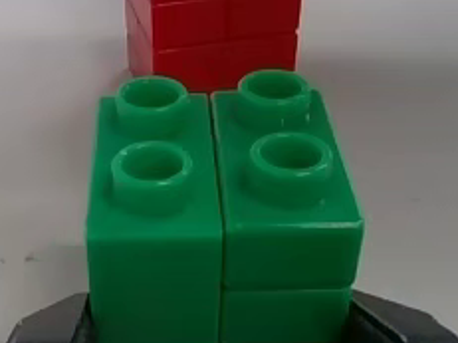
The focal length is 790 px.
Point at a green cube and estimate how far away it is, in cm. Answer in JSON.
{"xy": [153, 227], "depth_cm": 9.1}
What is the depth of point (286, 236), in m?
0.089
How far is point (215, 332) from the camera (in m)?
0.100
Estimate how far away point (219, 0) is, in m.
0.151
